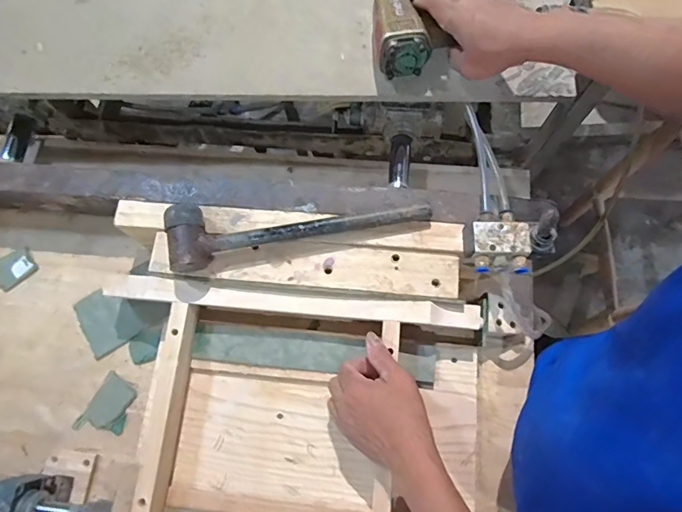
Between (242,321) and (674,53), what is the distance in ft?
1.767

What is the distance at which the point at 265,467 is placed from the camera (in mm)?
546

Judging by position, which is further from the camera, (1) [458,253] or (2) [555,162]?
(2) [555,162]

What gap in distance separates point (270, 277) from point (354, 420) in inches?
8.01

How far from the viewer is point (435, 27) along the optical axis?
547 millimetres

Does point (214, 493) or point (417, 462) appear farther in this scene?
point (214, 493)

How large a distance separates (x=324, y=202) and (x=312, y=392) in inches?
9.84

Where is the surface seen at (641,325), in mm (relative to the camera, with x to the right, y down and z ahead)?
(229, 53, 332)

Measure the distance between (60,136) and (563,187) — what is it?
1.504 meters

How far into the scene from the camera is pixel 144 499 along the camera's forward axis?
0.492m

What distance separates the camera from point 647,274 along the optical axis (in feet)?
4.795

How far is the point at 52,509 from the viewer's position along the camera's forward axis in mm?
513

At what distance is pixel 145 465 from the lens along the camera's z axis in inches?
20.72

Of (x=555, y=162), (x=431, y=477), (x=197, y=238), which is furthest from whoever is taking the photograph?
(x=555, y=162)

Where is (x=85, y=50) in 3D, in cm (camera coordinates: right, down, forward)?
(-35.8, -28.8, 61.2)

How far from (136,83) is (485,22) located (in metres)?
0.450

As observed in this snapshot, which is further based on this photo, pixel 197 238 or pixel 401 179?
pixel 401 179

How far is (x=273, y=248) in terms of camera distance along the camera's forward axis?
0.572 m

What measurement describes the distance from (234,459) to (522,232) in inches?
17.95

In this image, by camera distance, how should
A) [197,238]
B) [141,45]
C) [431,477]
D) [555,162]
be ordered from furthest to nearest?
[555,162] → [141,45] → [197,238] → [431,477]

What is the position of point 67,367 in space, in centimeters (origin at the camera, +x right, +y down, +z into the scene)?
(-37.9, 15.4, 60.5)

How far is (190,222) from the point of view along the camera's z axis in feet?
1.751

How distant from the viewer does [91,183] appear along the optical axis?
1.921 ft
